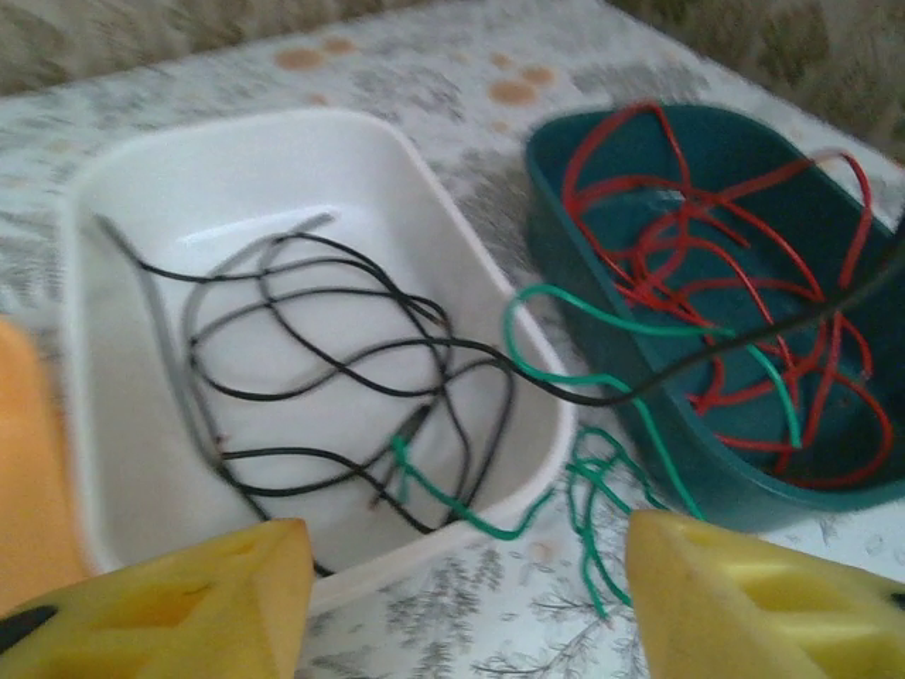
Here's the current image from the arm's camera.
Which object has the smaller distance to the gripper's fingertips, the teal tray seen at (736, 488) or the orange tray seen at (21, 467)?
=> The teal tray.
Horizontally in the photo, is the path from the teal tray seen at (736, 488) to the white tray seen at (127, 184) to the right or to the left?
=> Left.
With the teal tray seen at (736, 488) as the fixed target, is the white tray seen at (127, 184) moved down or up in the image?
=> Down.
Would a 33 centimeters advance of the gripper push its fingertips past the spot where they're even with the white tray seen at (127, 184)? Reply YES or NO.
=> YES.
